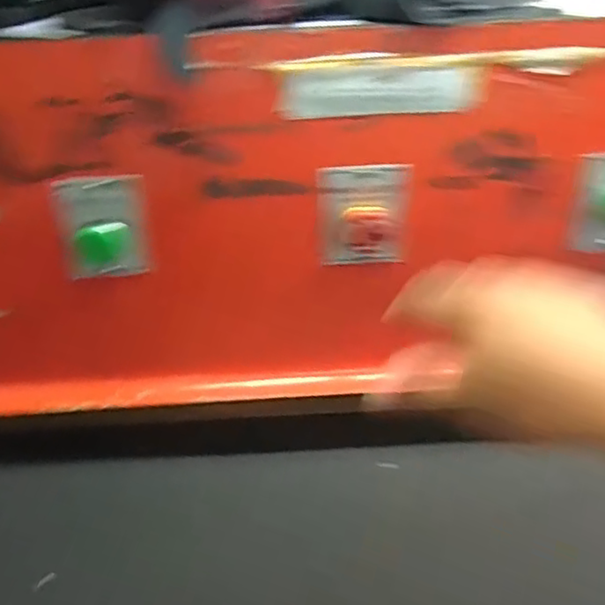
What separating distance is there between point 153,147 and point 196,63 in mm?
77

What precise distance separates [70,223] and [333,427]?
334 mm

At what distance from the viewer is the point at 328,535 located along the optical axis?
69.3 cm

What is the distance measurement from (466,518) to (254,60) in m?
0.48

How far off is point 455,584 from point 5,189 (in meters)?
0.55

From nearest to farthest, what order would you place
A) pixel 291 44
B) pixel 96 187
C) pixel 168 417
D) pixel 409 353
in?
pixel 409 353, pixel 291 44, pixel 96 187, pixel 168 417

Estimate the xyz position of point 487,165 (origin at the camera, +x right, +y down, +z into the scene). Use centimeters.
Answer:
(14.8, -11.3, 52.4)

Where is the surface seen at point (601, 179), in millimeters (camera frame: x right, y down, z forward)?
(243, -103, 536)

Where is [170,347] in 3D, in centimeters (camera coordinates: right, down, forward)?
(-12.7, 3.9, 63.0)

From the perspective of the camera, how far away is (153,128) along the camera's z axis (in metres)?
0.48

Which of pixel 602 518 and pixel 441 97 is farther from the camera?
pixel 602 518

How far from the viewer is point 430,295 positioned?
0.37m

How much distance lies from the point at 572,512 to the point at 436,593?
5.86 inches

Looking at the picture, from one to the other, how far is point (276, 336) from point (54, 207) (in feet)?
0.79

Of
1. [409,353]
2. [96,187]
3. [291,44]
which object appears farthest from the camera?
[96,187]

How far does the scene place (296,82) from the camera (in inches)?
18.66

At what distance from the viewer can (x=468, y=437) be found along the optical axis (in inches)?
27.02

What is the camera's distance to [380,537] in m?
0.69

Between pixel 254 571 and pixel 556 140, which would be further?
pixel 254 571

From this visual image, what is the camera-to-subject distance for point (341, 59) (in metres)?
0.47

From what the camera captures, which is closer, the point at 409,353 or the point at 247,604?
the point at 409,353

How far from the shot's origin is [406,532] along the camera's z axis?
69.0cm

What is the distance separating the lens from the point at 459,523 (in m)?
0.68
